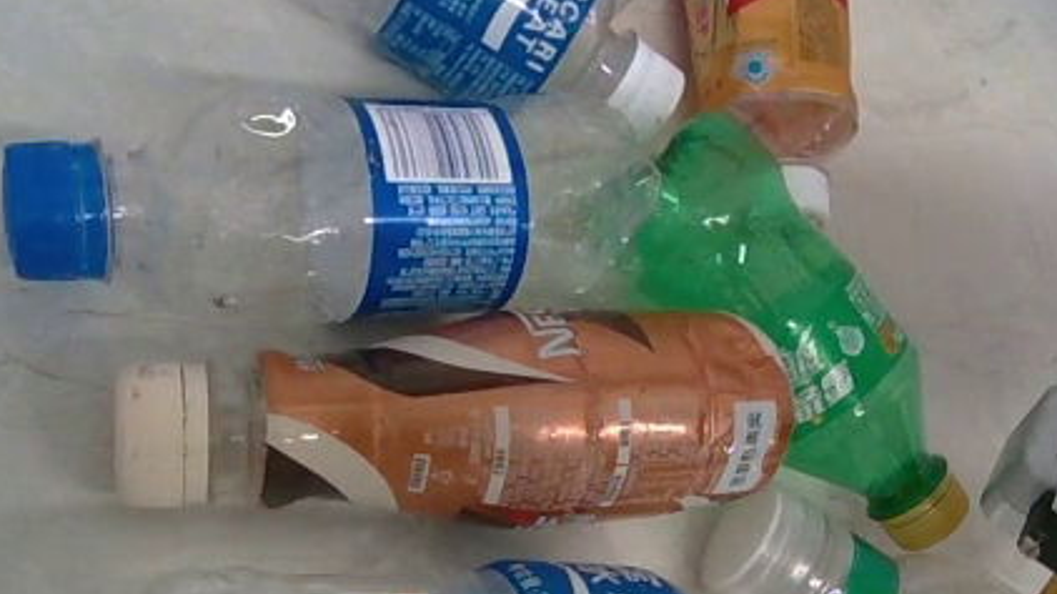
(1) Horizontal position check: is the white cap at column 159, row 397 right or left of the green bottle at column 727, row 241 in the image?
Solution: left
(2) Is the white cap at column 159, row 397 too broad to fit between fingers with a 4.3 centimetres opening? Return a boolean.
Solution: false
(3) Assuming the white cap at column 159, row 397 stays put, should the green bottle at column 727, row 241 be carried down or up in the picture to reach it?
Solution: down
